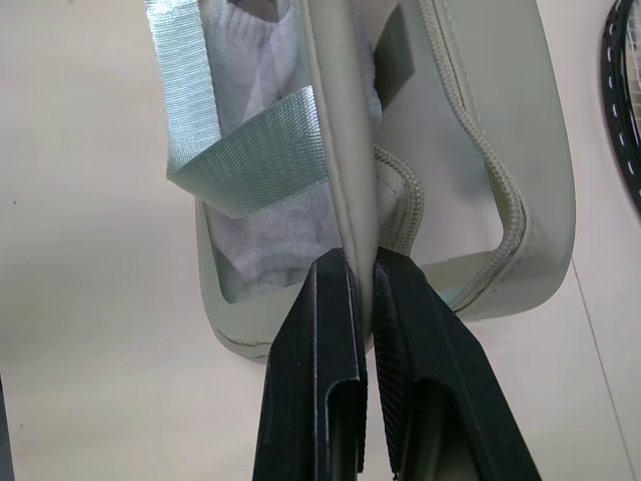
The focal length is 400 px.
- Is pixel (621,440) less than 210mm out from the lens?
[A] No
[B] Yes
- A
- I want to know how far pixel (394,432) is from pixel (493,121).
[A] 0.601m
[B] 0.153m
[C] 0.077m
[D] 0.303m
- C
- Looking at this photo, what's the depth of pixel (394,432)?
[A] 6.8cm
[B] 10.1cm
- A
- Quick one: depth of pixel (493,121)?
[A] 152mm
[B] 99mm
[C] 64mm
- B
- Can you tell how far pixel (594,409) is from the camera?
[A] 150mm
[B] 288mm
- B
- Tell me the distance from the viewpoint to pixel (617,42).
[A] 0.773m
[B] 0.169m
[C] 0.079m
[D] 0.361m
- D
